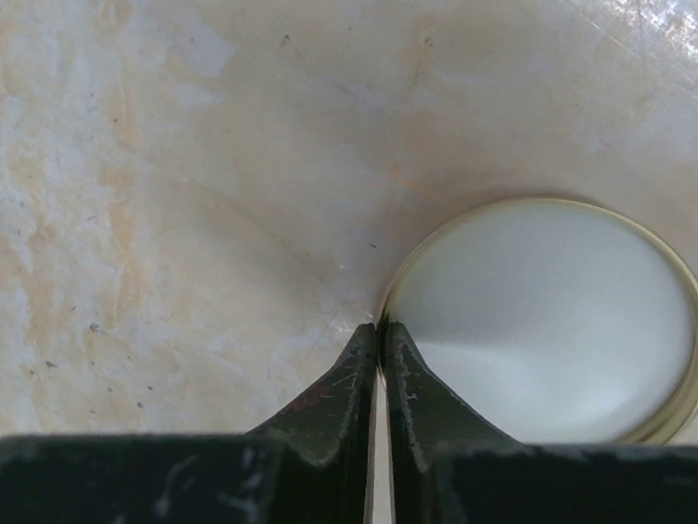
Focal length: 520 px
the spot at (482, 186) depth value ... 5.2 inches
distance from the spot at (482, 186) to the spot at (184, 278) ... 3.8 inches
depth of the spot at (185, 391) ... 7.4 inches
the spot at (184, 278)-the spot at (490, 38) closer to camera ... the spot at (490, 38)
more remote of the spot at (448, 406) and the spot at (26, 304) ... the spot at (26, 304)
